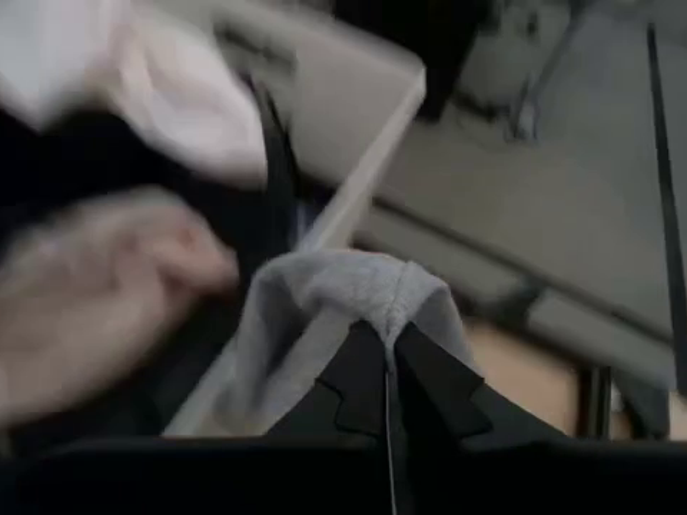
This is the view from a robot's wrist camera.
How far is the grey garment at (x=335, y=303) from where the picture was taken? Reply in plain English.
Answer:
From the lens, the grey garment at (x=335, y=303) is about 12 centimetres away.
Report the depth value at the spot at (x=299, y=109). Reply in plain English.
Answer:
The camera depth at the spot at (x=299, y=109) is 42 centimetres.
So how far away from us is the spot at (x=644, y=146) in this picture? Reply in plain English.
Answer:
Relative to the camera, the spot at (x=644, y=146) sits at a depth of 253 centimetres.
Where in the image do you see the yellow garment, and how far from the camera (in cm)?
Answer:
The camera can't see the yellow garment from here.
